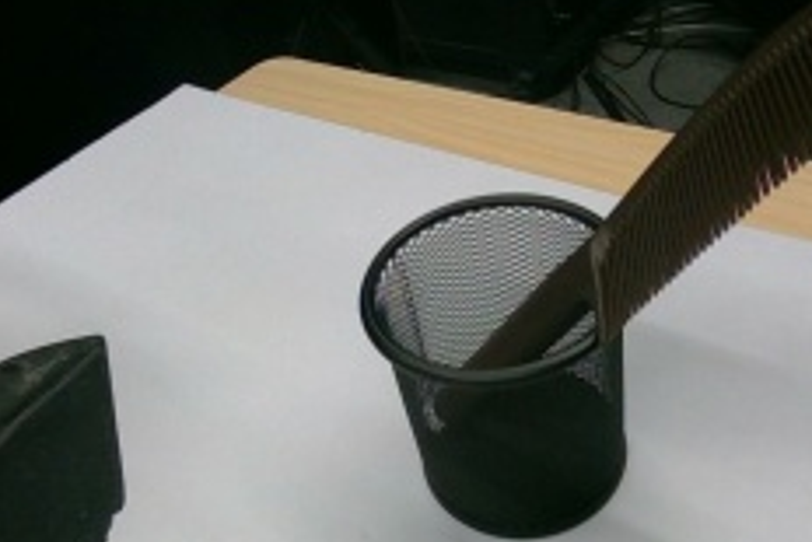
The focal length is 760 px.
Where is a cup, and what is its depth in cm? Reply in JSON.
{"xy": [519, 428], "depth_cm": 24.1}
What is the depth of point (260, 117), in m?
0.565
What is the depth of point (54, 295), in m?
0.452
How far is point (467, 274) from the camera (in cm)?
29.8
